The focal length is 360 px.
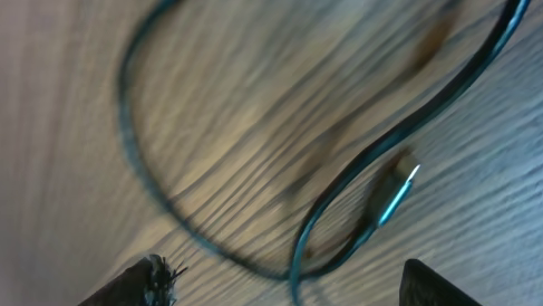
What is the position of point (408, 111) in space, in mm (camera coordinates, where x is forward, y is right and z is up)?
(129, 50, 15)

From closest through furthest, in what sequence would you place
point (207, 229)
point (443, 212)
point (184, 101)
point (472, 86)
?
point (472, 86) < point (443, 212) < point (184, 101) < point (207, 229)

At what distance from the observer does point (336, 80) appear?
0.135 m

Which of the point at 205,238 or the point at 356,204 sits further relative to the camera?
the point at 205,238

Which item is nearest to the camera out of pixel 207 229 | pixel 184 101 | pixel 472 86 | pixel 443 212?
pixel 472 86

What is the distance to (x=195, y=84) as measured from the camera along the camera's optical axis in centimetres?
16.1

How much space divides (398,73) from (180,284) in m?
0.179

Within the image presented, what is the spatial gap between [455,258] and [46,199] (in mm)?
246

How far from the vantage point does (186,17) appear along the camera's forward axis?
149mm

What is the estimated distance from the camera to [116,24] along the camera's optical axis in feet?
0.540

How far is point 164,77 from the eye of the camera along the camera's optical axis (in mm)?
166

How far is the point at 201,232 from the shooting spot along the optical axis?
0.199 meters

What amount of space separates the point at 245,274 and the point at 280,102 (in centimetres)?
10.2

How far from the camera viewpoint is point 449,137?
12.7cm

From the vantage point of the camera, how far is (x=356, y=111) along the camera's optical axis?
0.137 metres

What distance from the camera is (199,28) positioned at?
149 mm

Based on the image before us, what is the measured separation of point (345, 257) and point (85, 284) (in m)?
0.205

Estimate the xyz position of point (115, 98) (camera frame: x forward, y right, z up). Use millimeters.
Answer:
(184, -78, 27)

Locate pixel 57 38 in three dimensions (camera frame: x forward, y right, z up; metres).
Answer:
(0.183, -0.106, 0.057)

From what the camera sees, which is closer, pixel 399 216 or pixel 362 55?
pixel 362 55

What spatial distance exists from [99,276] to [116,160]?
0.348 feet

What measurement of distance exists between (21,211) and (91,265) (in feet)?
0.212

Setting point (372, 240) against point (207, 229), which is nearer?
point (372, 240)
